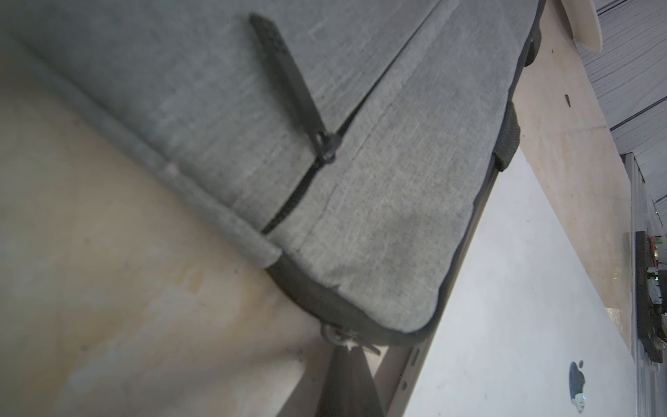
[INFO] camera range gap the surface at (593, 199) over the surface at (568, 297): 115mm
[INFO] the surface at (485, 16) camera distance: 158mm
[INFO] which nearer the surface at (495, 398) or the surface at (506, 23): The surface at (495, 398)
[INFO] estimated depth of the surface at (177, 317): 68mm
